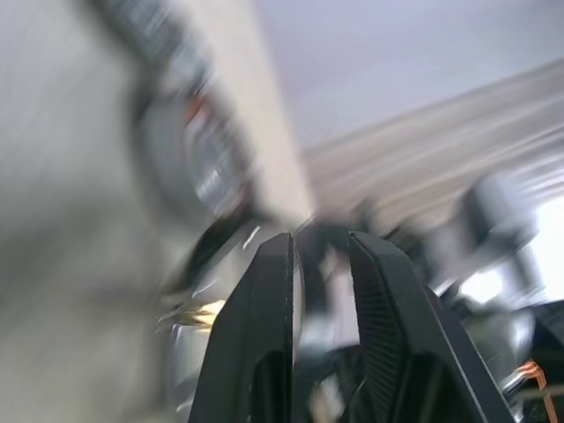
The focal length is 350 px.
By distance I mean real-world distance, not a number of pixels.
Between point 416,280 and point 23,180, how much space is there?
0.328ft

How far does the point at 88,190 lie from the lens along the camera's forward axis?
10.9cm

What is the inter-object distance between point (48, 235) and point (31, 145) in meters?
0.025

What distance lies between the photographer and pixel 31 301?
84 mm

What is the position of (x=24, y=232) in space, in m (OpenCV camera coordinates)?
(-0.065, 0.005, 0.087)

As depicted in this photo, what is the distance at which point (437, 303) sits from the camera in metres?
0.069

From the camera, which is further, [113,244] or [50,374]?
[113,244]

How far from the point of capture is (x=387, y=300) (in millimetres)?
68

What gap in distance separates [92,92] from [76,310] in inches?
2.98

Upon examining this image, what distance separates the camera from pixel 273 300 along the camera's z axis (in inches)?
2.67

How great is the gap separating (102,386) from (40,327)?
0.079 ft

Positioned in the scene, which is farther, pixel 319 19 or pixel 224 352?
pixel 319 19

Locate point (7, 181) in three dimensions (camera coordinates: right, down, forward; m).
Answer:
(-0.069, -0.008, 0.086)

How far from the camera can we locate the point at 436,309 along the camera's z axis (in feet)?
0.221

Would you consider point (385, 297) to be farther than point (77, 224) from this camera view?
No

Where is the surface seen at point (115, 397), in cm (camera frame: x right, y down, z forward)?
(-4.7, 5.2, 9.7)

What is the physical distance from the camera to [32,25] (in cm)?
10.3

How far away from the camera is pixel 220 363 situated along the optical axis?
6.0cm

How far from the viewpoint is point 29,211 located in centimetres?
8.9

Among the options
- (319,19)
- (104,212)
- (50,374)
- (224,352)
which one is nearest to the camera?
(224,352)

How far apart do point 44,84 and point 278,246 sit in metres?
0.087

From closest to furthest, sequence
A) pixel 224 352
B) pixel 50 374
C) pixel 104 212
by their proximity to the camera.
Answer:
pixel 224 352 < pixel 50 374 < pixel 104 212
